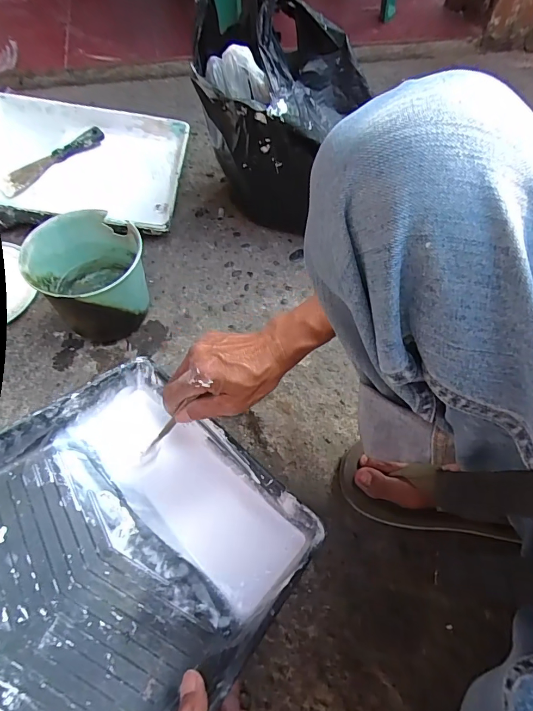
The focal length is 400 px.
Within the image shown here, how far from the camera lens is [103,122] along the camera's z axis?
758mm

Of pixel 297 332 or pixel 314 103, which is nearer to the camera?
pixel 297 332

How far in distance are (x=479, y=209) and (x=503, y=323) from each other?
0.052m

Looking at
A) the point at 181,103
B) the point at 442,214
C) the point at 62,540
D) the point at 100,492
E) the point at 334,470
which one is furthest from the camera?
the point at 181,103

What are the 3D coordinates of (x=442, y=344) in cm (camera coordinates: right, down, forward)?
(8.1, -0.5, 18.5)

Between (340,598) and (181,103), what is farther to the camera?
(181,103)

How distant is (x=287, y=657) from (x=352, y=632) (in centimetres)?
6.8

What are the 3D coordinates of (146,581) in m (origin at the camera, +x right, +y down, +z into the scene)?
(-0.106, 0.199, 0.355)

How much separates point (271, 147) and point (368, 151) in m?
0.422

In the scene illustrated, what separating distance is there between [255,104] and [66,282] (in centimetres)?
34.5

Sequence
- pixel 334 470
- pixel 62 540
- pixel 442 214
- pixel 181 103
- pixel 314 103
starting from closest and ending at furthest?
pixel 442 214, pixel 62 540, pixel 334 470, pixel 314 103, pixel 181 103

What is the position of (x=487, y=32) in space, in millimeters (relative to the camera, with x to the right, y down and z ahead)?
(560, -818, 1020)

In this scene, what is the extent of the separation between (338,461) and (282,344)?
206mm

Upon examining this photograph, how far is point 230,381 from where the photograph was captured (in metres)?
0.343

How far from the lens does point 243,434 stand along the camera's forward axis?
1.720 ft

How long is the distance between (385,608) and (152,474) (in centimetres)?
28.2

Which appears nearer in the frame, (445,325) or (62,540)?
(445,325)

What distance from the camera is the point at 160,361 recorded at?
55.7 cm

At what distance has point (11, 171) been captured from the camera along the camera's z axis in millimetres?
728

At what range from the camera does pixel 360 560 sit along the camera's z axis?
43.9cm

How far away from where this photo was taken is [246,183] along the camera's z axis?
2.009 feet

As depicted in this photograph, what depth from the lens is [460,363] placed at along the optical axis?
188 mm

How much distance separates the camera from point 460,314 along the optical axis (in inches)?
6.81
